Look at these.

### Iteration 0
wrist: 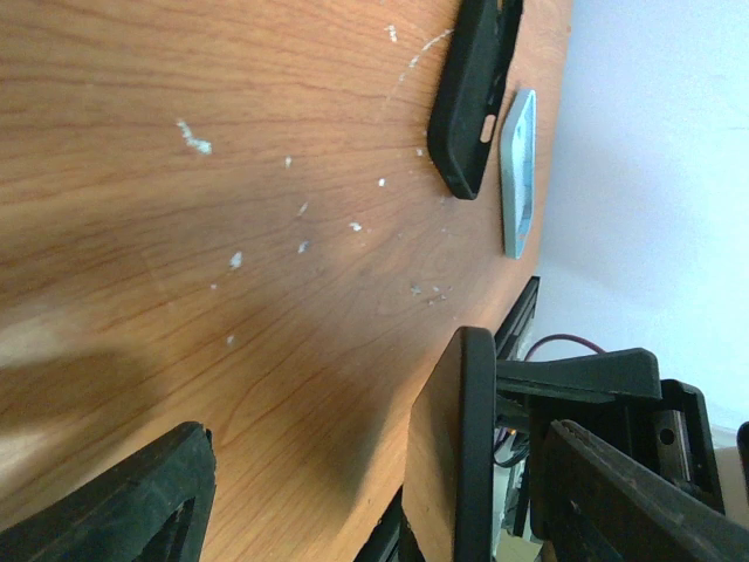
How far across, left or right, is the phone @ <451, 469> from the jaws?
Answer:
17 millimeters right
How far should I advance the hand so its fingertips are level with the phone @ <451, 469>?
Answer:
6 millimeters

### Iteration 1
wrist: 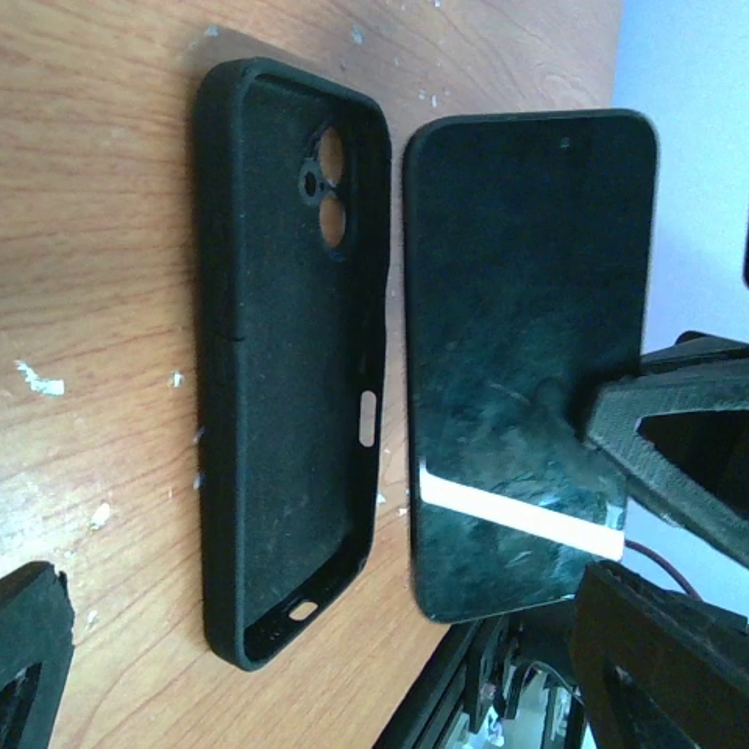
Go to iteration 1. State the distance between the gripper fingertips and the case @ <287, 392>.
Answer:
78 millimeters
